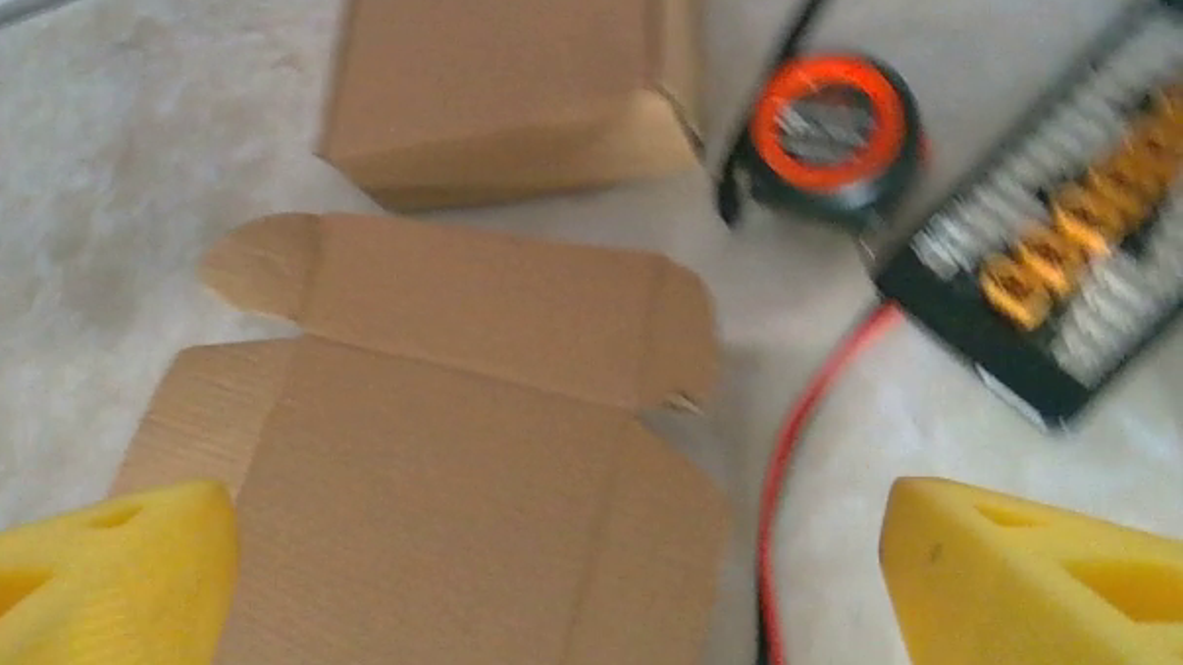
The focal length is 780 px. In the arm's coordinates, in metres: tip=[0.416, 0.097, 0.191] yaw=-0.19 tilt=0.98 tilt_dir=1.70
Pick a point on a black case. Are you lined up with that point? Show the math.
Black case: at (1062, 261)
Where the gripper would land, going straight down: (804, 565)
Offset right in the picture ≈ 0.086 m
Offset up in the picture ≈ 0.075 m
Picture right, in the arm's axes = (cos(yaw), sin(yaw)) = (cos(-0.19), sin(-0.19)) = (0.982, -0.189)
Picture up, in the arm's axes = (-sin(yaw), cos(yaw)) = (0.189, 0.982)
Move = offset right · picture right + offset up · picture up = 0.086 · (0.982, -0.189) + 0.075 · (0.189, 0.982) = (0.099, 0.057) m
Goal = tip + move = (0.416, 0.097) + (0.099, 0.057) = (0.515, 0.154) m
Distance to move = √(0.099² + 0.057²) = 0.114 m
Lined up (within 0.02 m)? 0.114 ≥ 0.02, so no
